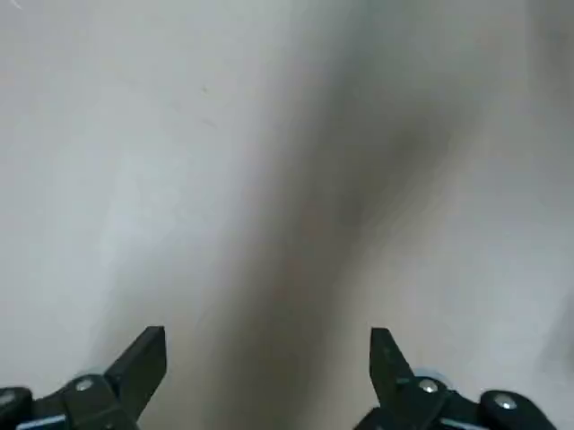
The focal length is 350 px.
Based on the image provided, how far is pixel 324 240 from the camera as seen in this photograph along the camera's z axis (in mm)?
440

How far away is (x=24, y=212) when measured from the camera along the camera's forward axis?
428 millimetres

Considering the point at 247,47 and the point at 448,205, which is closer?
the point at 247,47

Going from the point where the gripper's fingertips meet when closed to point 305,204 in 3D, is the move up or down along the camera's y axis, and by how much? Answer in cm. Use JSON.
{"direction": "up", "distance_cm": 7.0}

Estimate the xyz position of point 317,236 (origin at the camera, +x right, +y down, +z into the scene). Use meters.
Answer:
(0.036, 0.020, 0.439)

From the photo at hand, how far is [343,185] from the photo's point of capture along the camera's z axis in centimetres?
43.0

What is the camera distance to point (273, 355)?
462mm

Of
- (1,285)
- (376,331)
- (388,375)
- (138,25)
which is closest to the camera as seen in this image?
(388,375)

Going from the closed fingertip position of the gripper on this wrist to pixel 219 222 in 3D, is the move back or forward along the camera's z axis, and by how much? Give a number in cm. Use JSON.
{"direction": "forward", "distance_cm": 27.8}

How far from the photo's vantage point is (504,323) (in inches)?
18.01

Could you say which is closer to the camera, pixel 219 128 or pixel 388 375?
pixel 388 375

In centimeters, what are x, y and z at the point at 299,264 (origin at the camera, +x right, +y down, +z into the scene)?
(1.3, 5.7, 44.4)

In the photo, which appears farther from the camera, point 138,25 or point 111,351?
point 111,351

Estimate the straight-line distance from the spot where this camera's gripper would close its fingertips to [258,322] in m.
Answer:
0.312

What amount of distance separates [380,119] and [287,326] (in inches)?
11.29

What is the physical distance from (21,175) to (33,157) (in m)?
0.027

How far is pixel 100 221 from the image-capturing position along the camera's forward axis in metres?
0.432

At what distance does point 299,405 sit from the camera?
0.473 m

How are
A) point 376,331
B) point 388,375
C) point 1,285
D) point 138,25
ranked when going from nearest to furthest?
point 388,375
point 376,331
point 138,25
point 1,285

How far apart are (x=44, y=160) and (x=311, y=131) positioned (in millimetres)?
327

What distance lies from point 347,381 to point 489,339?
0.646 ft

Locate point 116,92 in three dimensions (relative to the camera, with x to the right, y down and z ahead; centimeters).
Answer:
(-20.4, -15.1, 40.9)

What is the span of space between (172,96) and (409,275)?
36.7 centimetres

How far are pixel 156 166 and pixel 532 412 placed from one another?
0.419 metres

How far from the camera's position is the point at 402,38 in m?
0.406

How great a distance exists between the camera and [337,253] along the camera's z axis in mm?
442

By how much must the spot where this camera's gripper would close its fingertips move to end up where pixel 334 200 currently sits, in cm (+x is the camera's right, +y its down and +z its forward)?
(6.5, -7.5, 27.6)
